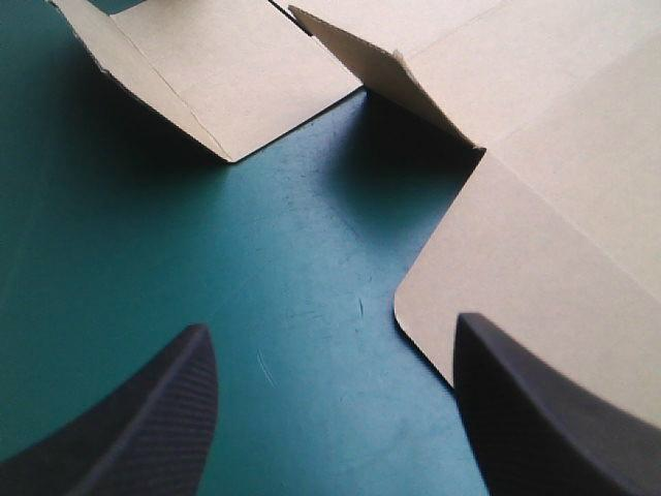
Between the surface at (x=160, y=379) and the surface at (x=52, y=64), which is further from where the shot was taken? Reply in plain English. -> The surface at (x=52, y=64) is further.
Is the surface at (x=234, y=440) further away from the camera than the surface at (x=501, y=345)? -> yep
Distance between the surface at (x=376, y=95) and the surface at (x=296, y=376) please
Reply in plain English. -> About 18.2 cm.
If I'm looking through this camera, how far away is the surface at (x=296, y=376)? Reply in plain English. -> Depth: 23.3 cm.
